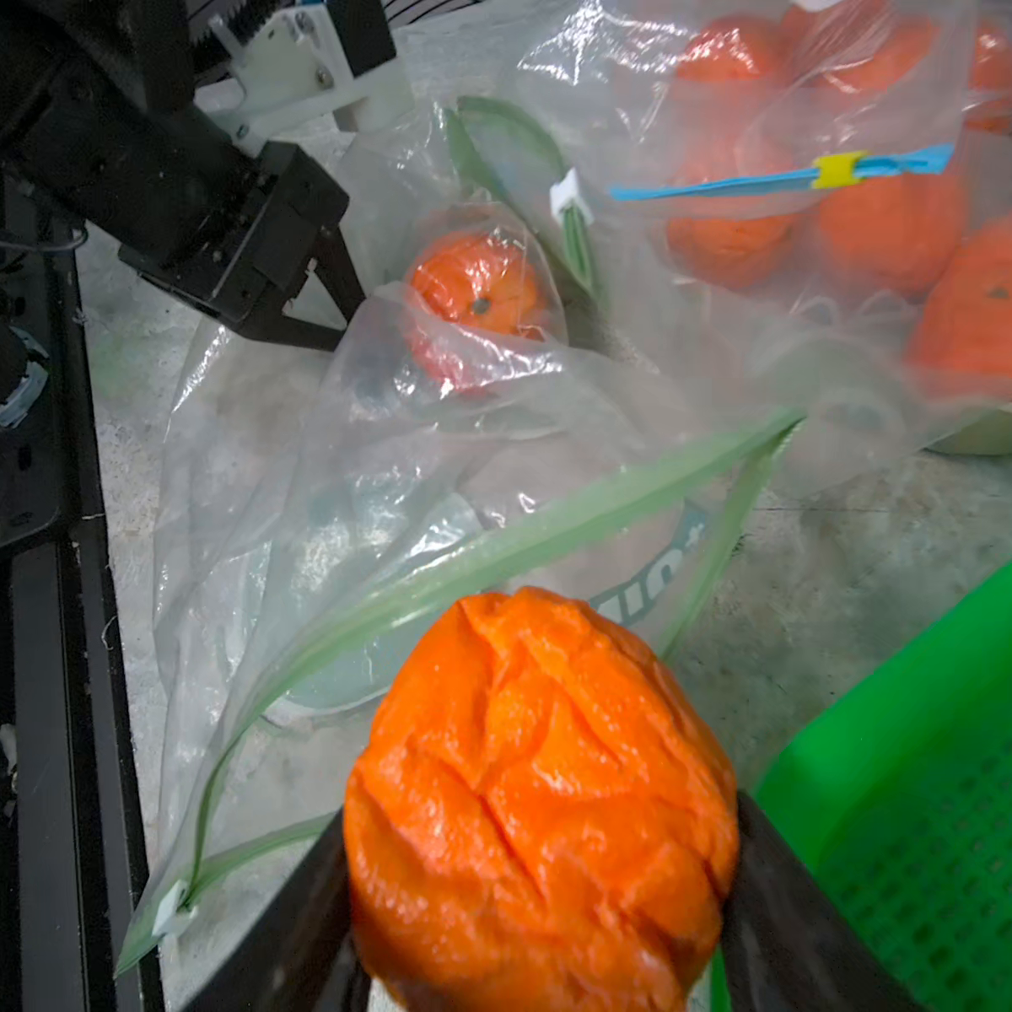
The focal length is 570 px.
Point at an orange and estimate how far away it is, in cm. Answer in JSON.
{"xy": [542, 782], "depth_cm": 7.8}
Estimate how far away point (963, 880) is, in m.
0.196
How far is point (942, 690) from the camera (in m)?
0.143
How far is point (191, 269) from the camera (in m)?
0.226
